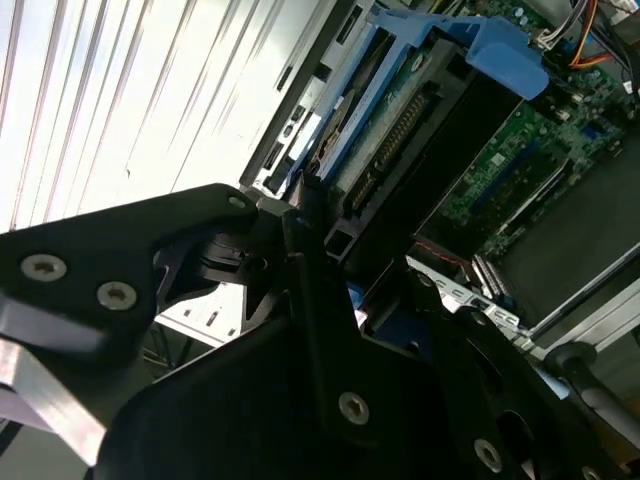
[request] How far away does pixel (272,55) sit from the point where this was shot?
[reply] That's 44.1 cm.
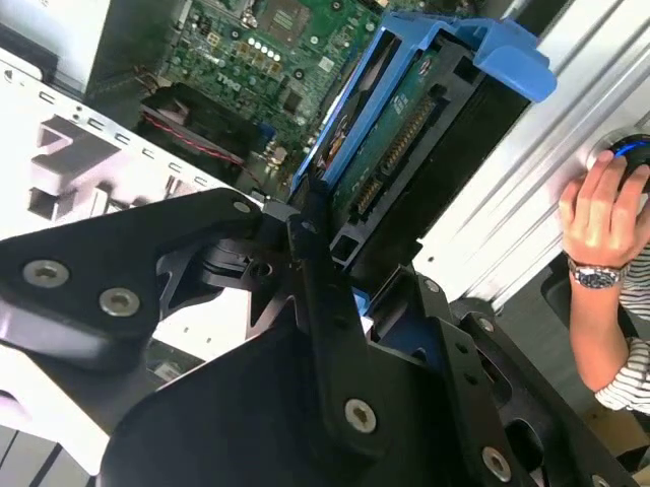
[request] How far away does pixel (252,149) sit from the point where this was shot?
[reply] That's 36.6 cm.
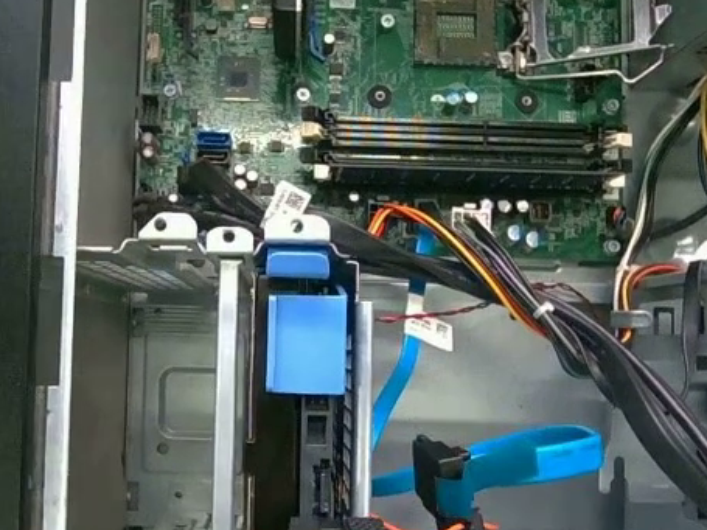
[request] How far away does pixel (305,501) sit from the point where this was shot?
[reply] That's 16.1 cm.
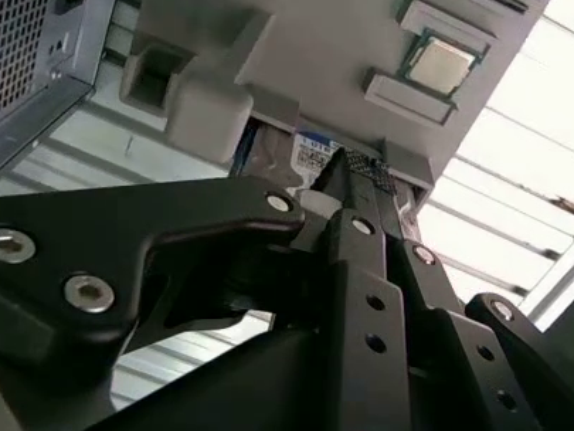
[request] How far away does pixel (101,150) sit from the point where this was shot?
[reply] That's 40.3 cm.
